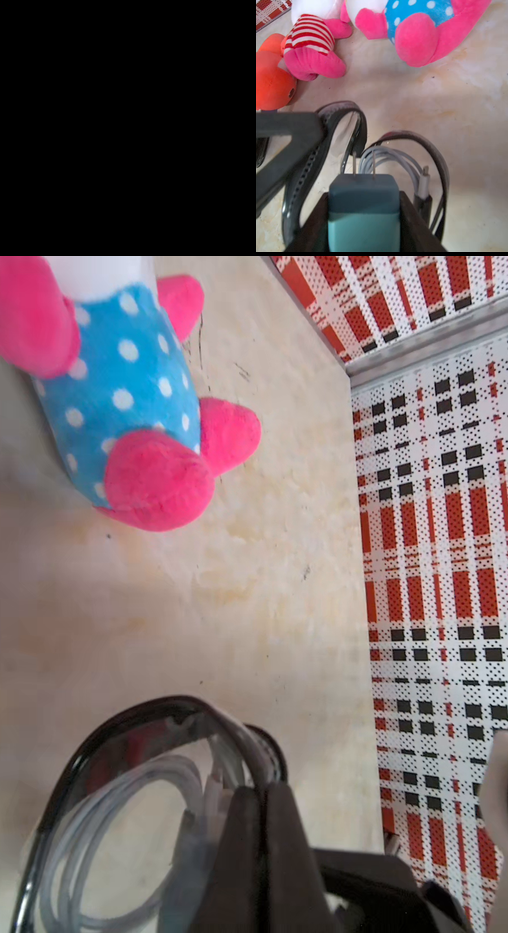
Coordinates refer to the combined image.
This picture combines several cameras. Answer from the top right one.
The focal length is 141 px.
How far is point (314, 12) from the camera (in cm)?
24.8
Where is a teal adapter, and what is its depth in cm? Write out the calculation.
Pixel: (364, 218)
Edge pixels: (328, 212), (399, 212)
Size in the image = 399 − 328 = 71 px
Real size ≈ 3.9 cm
Distance = focal length × real size ÷ size in the image = 141 × 3.9 ÷ 71 = 7.7 cm
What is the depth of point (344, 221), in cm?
7.6
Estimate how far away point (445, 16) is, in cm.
14.6
